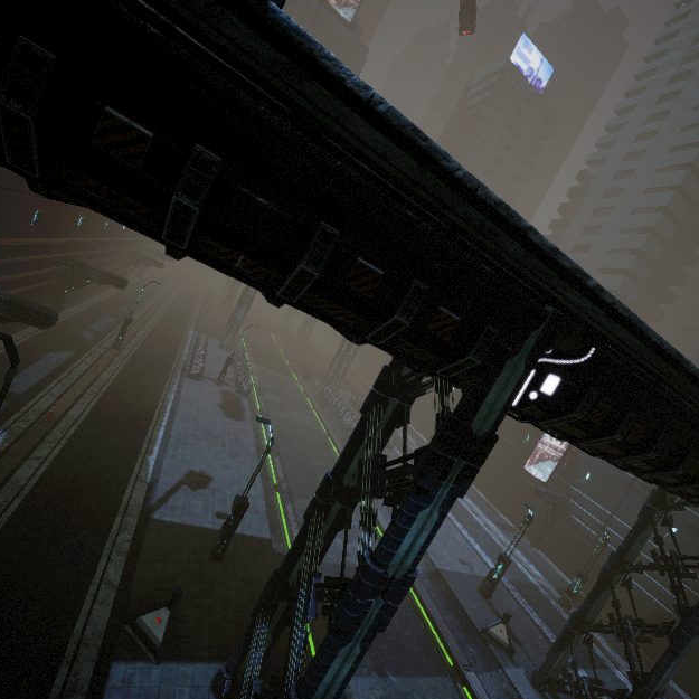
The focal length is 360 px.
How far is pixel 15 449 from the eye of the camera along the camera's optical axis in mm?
13482

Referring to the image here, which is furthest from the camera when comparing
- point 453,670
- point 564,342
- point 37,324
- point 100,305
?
point 100,305

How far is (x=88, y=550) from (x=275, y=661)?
22.1ft

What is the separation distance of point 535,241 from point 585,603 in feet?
57.6

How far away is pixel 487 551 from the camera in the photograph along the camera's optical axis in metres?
24.5

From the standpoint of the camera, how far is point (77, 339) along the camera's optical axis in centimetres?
2440

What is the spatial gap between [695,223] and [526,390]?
63.3 meters

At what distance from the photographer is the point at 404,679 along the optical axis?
13.7 metres

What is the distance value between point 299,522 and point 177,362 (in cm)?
1700

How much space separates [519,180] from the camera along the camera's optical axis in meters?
75.0

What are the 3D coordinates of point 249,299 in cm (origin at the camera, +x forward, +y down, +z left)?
(3818, -537, 1057)

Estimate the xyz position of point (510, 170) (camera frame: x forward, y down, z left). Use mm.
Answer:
(71760, -36010, -32462)

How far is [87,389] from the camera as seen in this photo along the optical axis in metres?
19.5

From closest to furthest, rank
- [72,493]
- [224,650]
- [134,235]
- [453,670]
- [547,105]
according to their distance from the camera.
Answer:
1. [224,650]
2. [72,493]
3. [453,670]
4. [134,235]
5. [547,105]

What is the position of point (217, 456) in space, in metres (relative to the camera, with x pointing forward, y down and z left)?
(19.47, 5.82, 7.14)

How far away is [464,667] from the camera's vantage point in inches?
579

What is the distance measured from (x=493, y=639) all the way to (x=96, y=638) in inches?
630

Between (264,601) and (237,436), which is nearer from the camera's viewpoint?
(264,601)

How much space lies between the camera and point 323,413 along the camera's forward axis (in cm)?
3812

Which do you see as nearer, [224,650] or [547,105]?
[224,650]

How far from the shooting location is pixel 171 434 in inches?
762

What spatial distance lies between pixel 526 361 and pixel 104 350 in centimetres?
2743

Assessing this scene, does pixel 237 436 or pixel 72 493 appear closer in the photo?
pixel 72 493
